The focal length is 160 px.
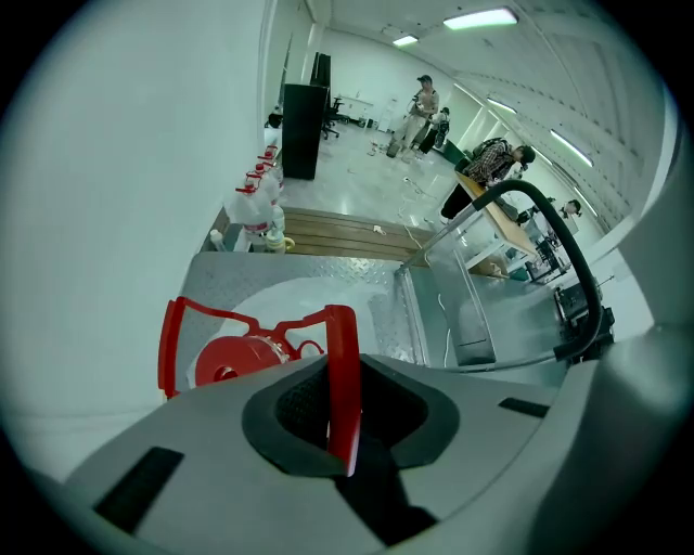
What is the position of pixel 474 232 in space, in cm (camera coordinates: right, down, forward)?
(221.5, -79.1, 239.0)

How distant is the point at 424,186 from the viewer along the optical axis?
270.3 cm

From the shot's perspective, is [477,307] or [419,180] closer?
[477,307]

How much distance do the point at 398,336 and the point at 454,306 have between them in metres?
0.295

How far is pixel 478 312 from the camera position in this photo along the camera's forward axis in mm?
419

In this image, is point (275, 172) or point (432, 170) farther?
point (432, 170)

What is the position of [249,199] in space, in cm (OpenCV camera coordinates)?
(-62.6, -50.3, 91.1)

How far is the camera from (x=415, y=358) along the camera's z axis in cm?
66.9

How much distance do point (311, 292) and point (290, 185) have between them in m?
1.648

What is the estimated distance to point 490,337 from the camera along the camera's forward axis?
375 mm

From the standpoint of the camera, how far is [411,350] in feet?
2.247

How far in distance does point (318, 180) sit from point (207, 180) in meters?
1.543

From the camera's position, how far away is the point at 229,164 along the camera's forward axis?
783mm

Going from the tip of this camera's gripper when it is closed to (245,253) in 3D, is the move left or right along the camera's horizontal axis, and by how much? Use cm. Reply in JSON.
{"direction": "left", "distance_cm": 48.0}

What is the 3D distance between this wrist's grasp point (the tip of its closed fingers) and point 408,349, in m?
0.690

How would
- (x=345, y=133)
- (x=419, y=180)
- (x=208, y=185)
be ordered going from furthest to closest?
1. (x=345, y=133)
2. (x=419, y=180)
3. (x=208, y=185)

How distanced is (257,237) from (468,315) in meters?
1.353

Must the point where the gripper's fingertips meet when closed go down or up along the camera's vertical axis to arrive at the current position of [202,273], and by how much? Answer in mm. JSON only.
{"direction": "up", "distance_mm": 72}

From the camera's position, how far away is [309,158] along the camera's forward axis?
1626mm

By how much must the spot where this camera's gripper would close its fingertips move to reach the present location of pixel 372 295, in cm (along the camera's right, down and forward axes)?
(11.1, 2.9, 65.1)

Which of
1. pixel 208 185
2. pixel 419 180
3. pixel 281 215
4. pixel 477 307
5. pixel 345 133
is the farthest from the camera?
pixel 345 133

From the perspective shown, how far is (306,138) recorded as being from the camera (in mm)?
1409

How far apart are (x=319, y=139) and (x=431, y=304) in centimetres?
192.9

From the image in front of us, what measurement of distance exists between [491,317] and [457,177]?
1.514m

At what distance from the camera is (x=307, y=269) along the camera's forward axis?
2.406 ft

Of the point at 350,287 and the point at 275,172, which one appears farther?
the point at 275,172

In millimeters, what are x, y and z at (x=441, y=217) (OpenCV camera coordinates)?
(1492, -956, 2295)
